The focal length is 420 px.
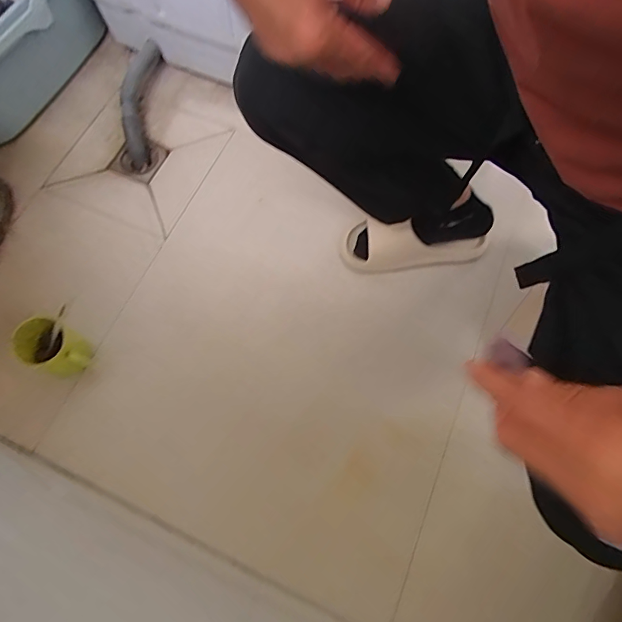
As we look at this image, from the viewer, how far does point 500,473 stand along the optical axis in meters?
0.707

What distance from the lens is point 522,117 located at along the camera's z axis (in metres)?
0.412

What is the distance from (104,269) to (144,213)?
0.142 meters

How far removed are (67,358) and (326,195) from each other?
54.3 cm

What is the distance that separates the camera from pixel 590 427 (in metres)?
0.198

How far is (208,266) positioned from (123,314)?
177mm

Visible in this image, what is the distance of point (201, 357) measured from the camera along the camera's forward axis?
31.12 inches

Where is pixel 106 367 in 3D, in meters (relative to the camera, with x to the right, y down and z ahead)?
(-0.363, 0.101, 0.749)

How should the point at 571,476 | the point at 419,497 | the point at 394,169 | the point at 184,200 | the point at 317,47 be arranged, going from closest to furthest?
the point at 571,476 → the point at 317,47 → the point at 394,169 → the point at 419,497 → the point at 184,200

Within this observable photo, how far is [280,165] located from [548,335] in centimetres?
62.2

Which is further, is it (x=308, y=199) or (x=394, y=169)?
(x=308, y=199)

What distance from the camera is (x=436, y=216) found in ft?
2.171

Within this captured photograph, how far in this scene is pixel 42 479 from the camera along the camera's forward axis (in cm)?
70.0

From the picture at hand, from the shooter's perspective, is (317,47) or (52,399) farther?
(52,399)

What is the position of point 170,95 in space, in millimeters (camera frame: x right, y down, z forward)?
(-318, -487, 955)

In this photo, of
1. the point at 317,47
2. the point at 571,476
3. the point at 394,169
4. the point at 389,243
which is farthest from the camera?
the point at 389,243

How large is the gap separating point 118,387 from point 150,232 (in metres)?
0.304

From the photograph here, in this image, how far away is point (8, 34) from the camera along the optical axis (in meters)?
0.788

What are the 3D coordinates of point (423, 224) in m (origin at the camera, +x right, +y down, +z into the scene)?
(0.183, -0.141, 0.683)

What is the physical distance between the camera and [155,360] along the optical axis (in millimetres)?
768

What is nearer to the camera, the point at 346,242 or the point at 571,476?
the point at 571,476

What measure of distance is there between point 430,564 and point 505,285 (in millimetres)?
500

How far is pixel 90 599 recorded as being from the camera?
0.681 m
